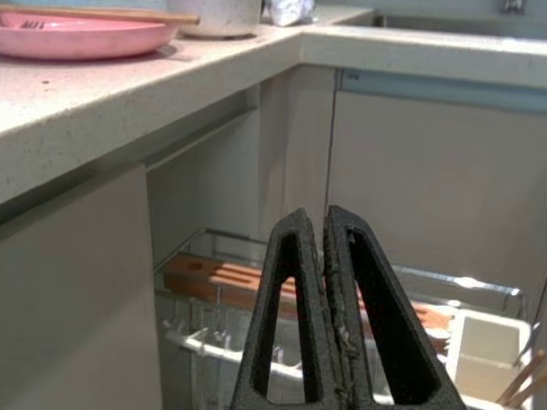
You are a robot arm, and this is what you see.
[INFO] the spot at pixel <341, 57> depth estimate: 757 mm
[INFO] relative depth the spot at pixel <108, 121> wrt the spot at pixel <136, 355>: -141 mm
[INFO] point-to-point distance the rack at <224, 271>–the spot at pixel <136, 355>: 201 mm
